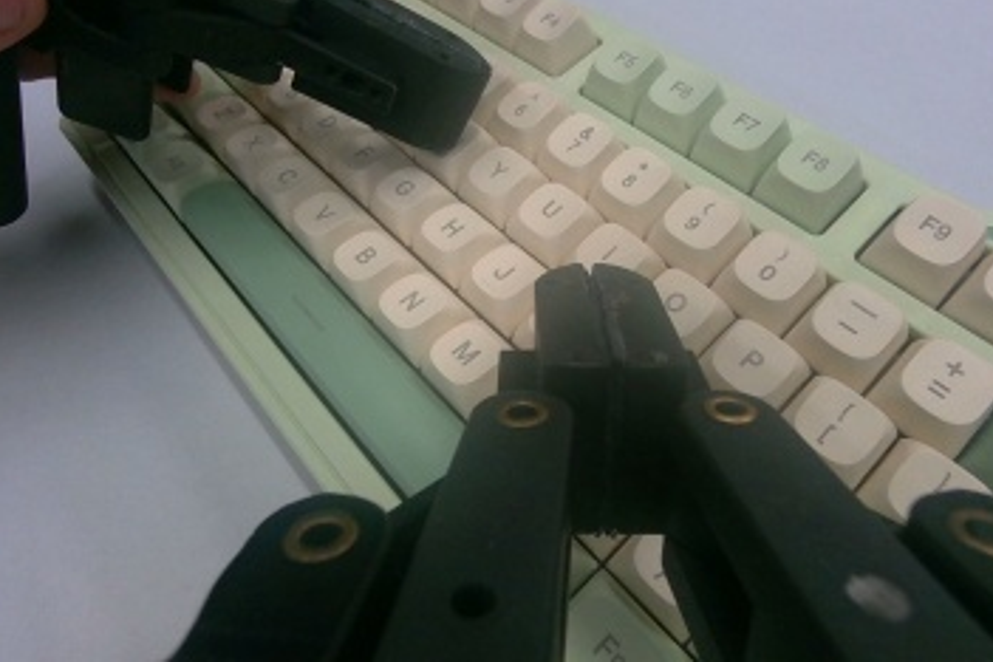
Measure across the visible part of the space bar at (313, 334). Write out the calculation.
Actual size ≈ 1.7 cm
Opposite edges: (290, 355), (350, 303)
Size in pixels = √((350 − 290)² + (355 − 303)²) = 79 px
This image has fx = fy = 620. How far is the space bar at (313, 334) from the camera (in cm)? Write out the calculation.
Depth = focal length × actual size ÷ size in pixels = 620 × 1.7 ÷ 79 = 13.3 cm
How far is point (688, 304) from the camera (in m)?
0.13
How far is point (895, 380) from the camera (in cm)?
11.2
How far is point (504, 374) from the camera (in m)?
0.09
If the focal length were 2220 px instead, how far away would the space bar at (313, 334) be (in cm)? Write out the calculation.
Depth = focal length × actual size ÷ size in pixels = 2220 × 1.7 ÷ 79 = 47.8 cm
